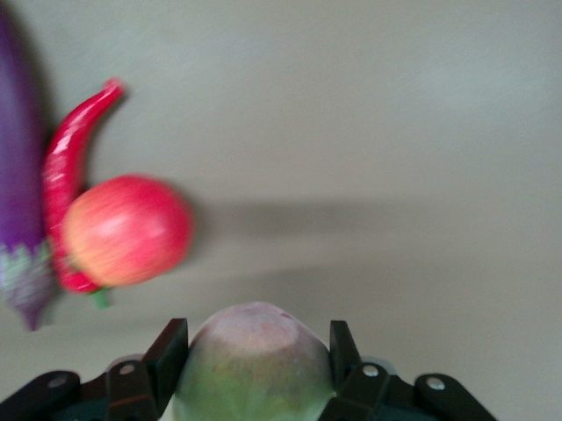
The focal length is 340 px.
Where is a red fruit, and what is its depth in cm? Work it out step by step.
Pixel: (127, 230)
Edge pixels: (70, 258), (182, 202)
Span in pixels = √((182 − 70)² + (258 − 202)²) = 125 px
Real span ≈ 7.9 cm
Distance from the camera = focal length × real span ÷ span in pixels = 340 × 7.9 ÷ 125 = 21.5 cm
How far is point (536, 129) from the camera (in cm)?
32.3
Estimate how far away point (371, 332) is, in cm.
33.7
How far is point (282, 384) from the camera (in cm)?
14.3
